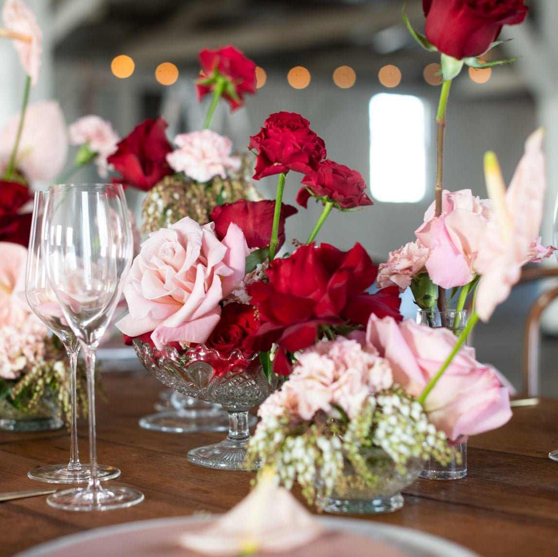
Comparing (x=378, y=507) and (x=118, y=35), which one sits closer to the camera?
(x=378, y=507)

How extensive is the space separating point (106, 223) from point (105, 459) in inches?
13.3

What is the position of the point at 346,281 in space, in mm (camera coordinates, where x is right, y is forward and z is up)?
(57, 724, -2)

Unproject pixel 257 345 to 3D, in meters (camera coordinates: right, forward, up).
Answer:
(-0.02, 0.80, -0.06)

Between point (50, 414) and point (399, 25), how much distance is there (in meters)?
6.84

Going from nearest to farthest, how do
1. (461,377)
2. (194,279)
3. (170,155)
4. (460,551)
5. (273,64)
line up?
1. (460,551)
2. (461,377)
3. (194,279)
4. (170,155)
5. (273,64)

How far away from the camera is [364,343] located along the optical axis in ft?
2.52

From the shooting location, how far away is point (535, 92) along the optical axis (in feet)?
28.2

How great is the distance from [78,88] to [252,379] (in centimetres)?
739

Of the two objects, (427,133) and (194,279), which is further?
(427,133)

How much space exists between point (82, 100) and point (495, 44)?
7.45 meters

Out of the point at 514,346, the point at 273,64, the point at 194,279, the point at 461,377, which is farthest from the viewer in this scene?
the point at 273,64

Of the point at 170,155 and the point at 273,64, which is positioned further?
the point at 273,64

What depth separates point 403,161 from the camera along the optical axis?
9562mm

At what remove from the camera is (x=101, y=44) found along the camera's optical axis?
25.8ft

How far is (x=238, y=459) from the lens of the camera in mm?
918

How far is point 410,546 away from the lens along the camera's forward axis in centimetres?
54

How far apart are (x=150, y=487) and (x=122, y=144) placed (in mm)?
579

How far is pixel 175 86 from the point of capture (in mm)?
8445

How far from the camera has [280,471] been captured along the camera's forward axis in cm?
68

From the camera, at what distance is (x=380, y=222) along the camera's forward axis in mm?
9758

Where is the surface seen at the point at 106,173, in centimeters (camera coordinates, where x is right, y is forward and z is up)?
(-29, 144, 18)

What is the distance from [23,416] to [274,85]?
850 cm
